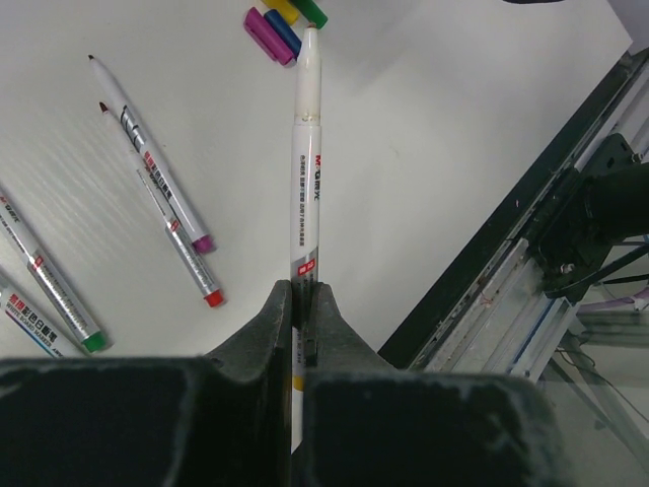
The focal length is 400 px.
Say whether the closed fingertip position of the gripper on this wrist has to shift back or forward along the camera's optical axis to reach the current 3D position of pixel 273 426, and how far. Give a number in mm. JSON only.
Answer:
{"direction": "back", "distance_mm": 89}

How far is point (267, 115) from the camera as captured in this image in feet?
0.892

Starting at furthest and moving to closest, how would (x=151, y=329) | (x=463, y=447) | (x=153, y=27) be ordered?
(x=153, y=27)
(x=151, y=329)
(x=463, y=447)

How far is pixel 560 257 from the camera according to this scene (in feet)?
1.160

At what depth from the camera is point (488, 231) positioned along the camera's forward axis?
1.144 feet

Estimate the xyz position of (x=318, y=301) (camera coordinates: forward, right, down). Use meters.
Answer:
(0.120, -0.001, 0.017)

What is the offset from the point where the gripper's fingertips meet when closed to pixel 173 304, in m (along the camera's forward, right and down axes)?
(0.079, -0.087, 0.015)

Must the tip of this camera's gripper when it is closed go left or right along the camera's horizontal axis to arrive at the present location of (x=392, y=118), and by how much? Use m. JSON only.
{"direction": "right", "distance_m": 0.054}

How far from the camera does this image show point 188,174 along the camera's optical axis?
0.244 metres

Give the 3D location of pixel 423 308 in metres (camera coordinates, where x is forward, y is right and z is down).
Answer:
(0.306, 0.077, 0.048)

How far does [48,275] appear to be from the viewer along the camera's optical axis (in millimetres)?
203

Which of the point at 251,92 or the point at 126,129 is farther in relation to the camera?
the point at 251,92

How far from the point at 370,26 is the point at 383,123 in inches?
3.30

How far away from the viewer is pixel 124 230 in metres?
0.224

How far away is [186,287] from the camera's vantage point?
0.763 feet

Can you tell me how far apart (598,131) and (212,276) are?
44.0 cm

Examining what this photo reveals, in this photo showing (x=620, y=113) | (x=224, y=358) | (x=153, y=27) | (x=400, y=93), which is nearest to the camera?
(x=224, y=358)

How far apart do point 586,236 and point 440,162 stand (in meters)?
0.164

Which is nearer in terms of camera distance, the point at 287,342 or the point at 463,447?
the point at 463,447

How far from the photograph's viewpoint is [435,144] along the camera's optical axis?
33.0 cm

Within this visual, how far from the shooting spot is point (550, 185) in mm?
390

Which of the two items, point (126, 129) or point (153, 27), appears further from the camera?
point (153, 27)

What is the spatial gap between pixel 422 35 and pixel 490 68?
0.080m

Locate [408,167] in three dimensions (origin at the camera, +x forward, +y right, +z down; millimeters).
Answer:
(314, 67, -62)

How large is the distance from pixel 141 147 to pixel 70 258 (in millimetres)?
73

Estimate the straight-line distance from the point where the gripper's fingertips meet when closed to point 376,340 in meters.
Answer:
0.143

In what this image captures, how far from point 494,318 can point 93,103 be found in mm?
324
